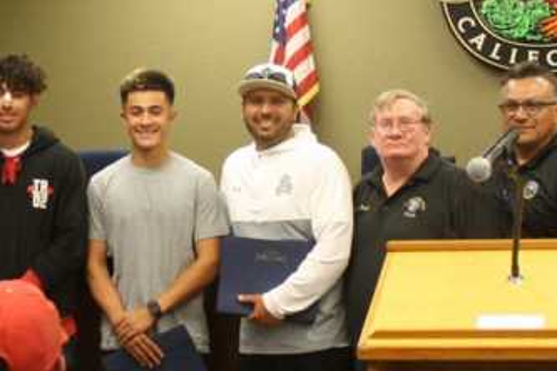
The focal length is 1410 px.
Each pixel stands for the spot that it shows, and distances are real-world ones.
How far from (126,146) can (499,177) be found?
4.10m

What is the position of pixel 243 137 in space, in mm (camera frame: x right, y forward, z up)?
(-195, 7808, 262)

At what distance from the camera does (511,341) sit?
2482 millimetres

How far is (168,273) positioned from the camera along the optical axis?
4400mm

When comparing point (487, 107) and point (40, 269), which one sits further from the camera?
point (487, 107)

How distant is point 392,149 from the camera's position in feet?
13.6

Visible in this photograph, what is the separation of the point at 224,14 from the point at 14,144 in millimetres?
3472

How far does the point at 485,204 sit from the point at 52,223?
136 cm

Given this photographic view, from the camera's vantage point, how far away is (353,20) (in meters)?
7.72

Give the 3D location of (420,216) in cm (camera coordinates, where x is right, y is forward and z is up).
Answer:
(41, 415, -9)

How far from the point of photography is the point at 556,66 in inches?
295

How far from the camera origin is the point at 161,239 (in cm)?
440

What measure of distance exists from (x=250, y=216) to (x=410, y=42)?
3462 mm

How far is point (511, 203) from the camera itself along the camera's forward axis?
13.6 ft

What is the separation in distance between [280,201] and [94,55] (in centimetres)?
393

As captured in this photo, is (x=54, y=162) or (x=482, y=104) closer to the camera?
(x=54, y=162)

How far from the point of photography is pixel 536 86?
413 cm

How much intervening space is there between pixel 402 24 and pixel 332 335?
12.1 feet

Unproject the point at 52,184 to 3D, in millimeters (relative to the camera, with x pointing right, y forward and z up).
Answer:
(-723, 4482, 4)

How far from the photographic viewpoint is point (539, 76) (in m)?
4.16

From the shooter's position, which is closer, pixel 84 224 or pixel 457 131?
pixel 84 224
